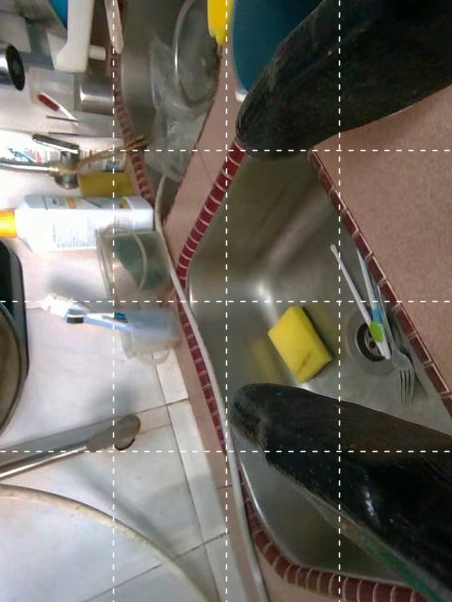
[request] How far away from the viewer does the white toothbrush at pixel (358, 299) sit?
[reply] 46.6 cm.
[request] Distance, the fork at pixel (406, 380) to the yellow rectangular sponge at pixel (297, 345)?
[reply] 15.7 cm.
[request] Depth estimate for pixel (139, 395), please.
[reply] 56.3 cm.
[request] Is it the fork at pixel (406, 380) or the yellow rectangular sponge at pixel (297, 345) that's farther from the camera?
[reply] The yellow rectangular sponge.
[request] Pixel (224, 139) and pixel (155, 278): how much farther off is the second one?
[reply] 14.8 cm.
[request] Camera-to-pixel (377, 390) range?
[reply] 46.8 cm.
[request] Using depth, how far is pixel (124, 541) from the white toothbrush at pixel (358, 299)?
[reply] 41.8 cm.
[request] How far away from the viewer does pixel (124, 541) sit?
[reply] 46.8 cm.
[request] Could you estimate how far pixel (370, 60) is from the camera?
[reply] 6.5 cm.
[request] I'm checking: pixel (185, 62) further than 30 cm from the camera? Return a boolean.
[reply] True
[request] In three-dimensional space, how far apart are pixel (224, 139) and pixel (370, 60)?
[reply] 36.4 cm.
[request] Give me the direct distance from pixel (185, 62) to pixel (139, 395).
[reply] 60.7 cm.
